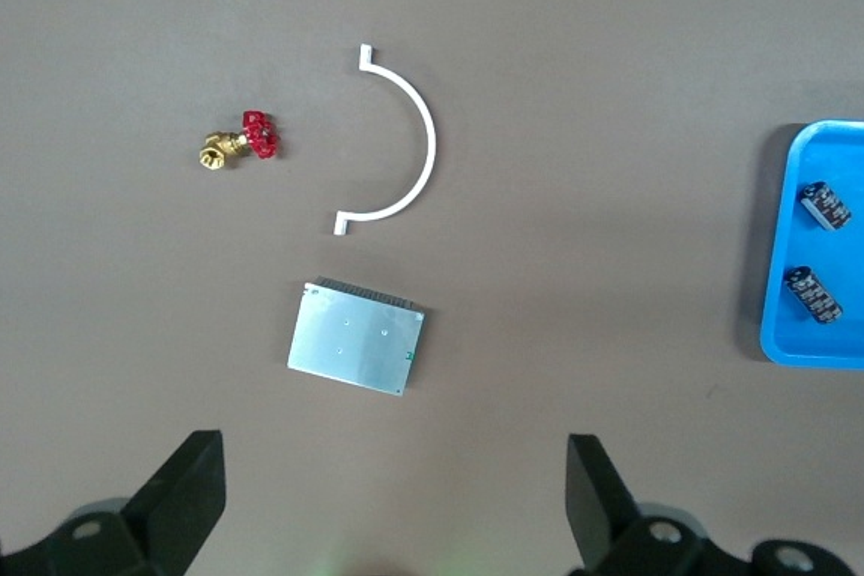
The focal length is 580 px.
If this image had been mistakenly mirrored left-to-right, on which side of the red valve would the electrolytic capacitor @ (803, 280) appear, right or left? left
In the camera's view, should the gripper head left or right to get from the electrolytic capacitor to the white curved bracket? left
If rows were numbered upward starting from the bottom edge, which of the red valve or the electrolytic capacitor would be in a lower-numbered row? the electrolytic capacitor
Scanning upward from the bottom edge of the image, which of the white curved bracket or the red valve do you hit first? the white curved bracket
